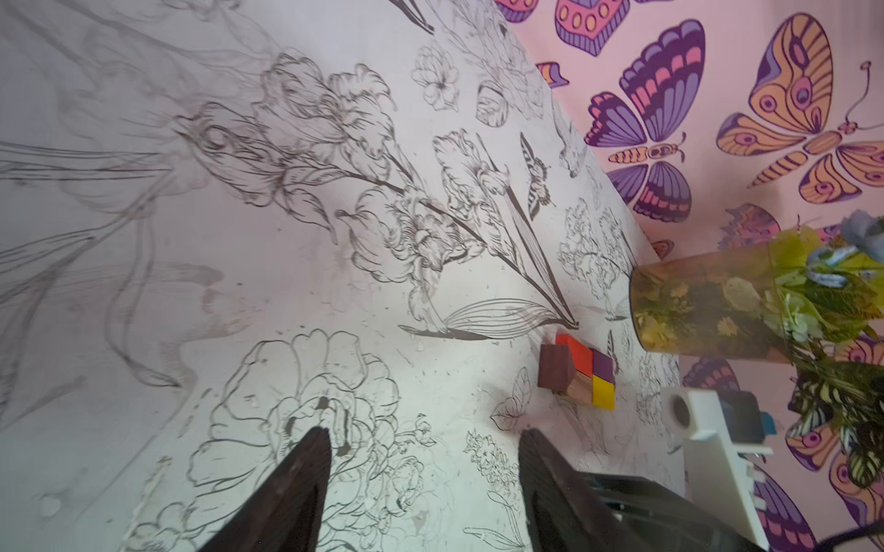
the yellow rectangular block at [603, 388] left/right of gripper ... right
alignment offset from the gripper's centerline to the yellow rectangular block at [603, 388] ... right by 21.5 cm / down by 20.2 cm
